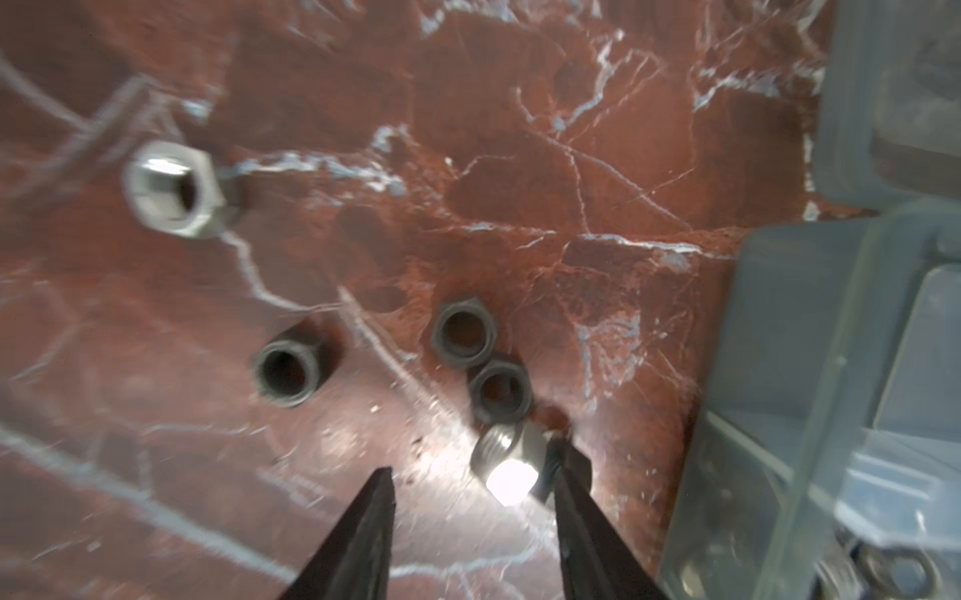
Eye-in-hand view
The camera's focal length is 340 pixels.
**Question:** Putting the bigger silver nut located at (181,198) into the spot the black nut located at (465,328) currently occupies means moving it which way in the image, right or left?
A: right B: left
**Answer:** A

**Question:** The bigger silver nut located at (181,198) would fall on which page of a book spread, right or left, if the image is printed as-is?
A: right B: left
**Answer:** B

